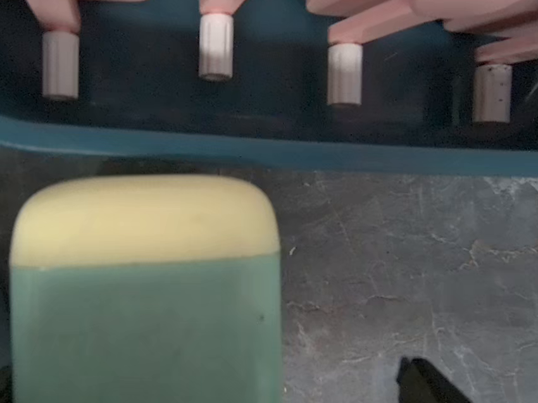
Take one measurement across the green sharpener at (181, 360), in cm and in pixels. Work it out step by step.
Real size: about 5.0 cm
Endpoints: (12, 363), (282, 359)
Size in pixels = sqrt((282 - 12)^2 + (363 - 359)^2) = 270 px
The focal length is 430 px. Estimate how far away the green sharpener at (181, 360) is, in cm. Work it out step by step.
Depth = focal length * real size / size in pixels = 430 * 5.0 / 270 = 8.0 cm
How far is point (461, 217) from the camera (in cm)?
17.2
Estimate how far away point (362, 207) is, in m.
0.167
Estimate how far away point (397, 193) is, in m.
0.169
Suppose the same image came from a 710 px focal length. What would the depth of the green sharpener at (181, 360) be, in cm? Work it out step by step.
Depth = focal length * real size / size in pixels = 710 * 5.0 / 270 = 13.1 cm
